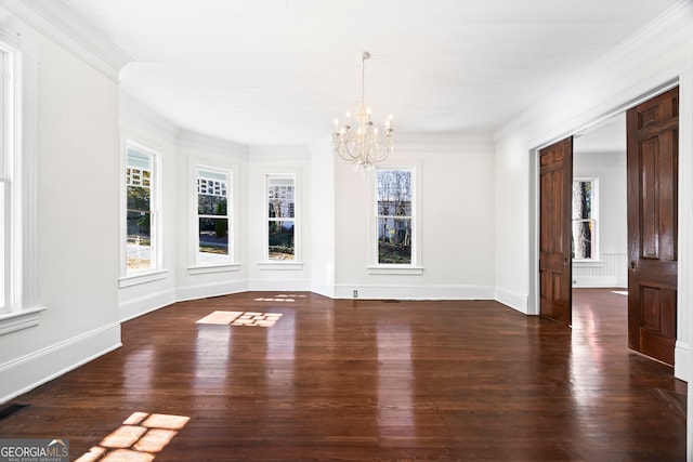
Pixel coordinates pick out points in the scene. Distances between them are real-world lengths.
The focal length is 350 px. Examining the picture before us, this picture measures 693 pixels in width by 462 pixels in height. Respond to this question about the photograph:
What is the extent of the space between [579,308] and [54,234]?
22.0 ft

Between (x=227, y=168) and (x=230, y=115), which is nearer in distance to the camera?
(x=230, y=115)

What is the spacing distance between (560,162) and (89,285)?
544 cm

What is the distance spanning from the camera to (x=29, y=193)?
2.53 meters

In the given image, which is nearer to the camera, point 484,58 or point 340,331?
point 484,58

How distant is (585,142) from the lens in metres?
6.78

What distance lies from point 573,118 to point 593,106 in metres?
0.34

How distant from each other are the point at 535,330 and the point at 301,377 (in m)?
2.98

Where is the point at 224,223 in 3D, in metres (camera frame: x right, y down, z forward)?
(-2.33, -0.15, 6.71)

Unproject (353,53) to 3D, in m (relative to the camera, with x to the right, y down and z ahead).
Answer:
(0.07, -1.68, 3.32)

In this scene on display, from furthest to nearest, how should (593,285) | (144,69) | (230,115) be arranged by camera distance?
(593,285) > (230,115) > (144,69)

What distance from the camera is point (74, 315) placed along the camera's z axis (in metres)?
2.96

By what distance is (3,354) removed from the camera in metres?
2.36

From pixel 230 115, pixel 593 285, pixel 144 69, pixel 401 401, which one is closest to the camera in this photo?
pixel 401 401

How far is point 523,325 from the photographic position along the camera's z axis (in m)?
4.46

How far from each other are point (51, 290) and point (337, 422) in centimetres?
244

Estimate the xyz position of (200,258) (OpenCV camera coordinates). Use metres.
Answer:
(-2.66, 0.49, 6.40)

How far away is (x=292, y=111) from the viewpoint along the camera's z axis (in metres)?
4.96

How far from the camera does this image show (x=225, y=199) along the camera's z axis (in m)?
6.73

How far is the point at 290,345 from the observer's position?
362 cm

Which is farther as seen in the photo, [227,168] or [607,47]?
[227,168]

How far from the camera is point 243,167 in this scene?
693 centimetres

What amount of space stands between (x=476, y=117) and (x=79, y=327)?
5.36m
